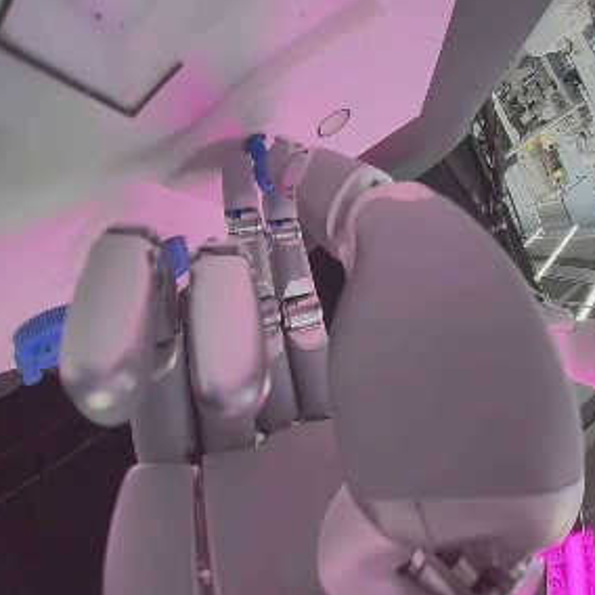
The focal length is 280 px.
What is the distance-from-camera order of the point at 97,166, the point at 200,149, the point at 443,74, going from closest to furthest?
the point at 97,166 → the point at 200,149 → the point at 443,74

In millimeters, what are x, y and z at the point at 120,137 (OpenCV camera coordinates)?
(-63, -42, 83)

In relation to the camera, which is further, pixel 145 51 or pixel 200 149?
pixel 200 149

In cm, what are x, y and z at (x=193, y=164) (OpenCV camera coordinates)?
(-4.8, -4.7, 12.0)

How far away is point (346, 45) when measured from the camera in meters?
0.099

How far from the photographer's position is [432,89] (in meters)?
0.189

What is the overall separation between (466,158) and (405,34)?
636 mm

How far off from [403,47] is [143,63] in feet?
0.428

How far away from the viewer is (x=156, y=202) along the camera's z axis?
13.0cm

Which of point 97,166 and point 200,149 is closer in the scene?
point 97,166

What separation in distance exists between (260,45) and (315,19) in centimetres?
2.1

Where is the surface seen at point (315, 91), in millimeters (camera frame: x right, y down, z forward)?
(6, -77, 118)

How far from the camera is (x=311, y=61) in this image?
98 mm

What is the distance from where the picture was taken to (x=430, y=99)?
20.8cm

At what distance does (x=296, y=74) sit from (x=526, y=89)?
4168 millimetres

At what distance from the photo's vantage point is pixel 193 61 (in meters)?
0.071

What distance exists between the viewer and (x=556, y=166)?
2.292 meters

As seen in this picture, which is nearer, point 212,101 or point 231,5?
point 231,5

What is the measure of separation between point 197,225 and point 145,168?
0.238 ft

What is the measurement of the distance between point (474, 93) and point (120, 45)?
362mm

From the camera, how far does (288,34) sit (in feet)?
0.261

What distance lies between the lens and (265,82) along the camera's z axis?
96mm

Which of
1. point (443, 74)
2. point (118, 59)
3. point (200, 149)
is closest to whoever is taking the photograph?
point (118, 59)
